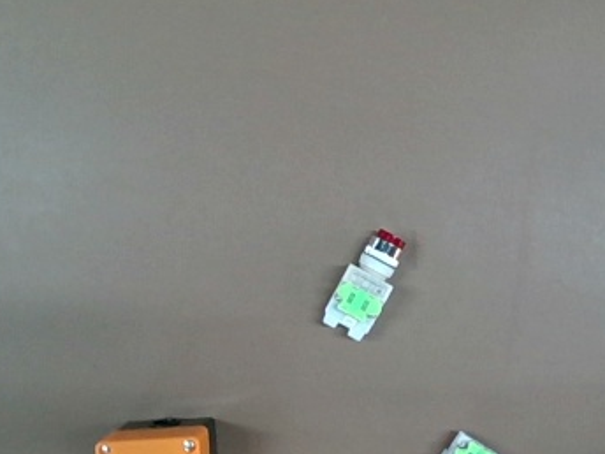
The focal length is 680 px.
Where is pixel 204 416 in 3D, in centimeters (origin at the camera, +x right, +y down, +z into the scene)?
(-7.6, 14.7, 52.9)

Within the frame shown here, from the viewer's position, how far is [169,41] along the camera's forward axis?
54.2 cm

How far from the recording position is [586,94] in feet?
1.725

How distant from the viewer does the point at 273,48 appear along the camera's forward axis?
539 millimetres

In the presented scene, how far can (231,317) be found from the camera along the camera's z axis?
1.744 ft

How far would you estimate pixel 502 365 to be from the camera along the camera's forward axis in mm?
520

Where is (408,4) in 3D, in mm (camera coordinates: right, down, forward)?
(82, -169, 535)

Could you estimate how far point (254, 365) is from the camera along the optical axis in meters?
0.529

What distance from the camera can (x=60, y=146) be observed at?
0.543 meters

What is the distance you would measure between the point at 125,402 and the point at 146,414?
0.061 ft

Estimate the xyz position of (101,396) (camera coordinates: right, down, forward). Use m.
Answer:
(-0.155, 0.132, 0.534)

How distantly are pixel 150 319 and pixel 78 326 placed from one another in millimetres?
55

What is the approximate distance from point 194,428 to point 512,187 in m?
0.303

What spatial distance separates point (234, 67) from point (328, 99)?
0.074m

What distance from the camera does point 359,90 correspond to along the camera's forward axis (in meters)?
0.534

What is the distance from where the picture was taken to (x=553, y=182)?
1.719 ft

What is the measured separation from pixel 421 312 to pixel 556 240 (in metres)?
0.122

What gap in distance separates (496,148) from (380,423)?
0.766 feet
